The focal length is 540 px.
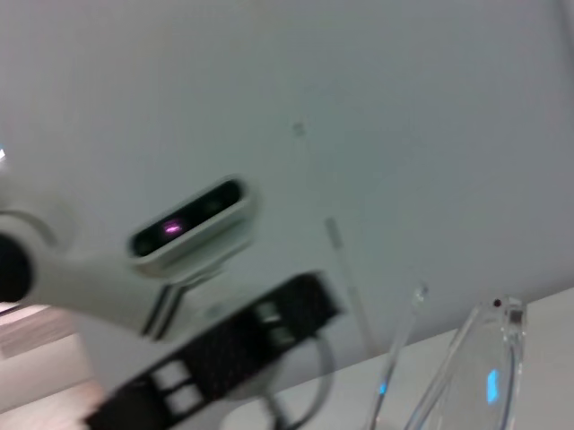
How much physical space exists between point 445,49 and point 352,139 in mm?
161

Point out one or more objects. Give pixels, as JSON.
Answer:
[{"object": "clear glasses", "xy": [466, 376]}]

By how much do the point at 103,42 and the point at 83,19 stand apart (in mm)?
36

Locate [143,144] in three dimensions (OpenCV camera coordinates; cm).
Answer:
(-19.5, -9.3, 70.8)

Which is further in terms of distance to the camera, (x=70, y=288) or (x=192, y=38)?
(x=192, y=38)

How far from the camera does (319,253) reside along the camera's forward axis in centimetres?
73.6

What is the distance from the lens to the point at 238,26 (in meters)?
0.682

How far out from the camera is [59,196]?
2.362 ft

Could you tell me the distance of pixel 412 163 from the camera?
2.359 ft

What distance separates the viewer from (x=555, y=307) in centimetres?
72.0

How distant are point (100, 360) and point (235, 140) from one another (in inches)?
14.24

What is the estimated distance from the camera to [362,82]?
0.698 m

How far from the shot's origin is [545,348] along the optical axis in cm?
62.7

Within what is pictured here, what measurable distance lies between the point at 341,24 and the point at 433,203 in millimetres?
262

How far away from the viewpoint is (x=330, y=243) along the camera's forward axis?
2.409 feet

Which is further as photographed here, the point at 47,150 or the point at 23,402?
the point at 23,402

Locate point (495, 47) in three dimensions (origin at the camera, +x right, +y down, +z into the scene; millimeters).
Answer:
(258, -217, 700)

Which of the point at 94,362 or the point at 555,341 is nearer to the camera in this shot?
the point at 555,341
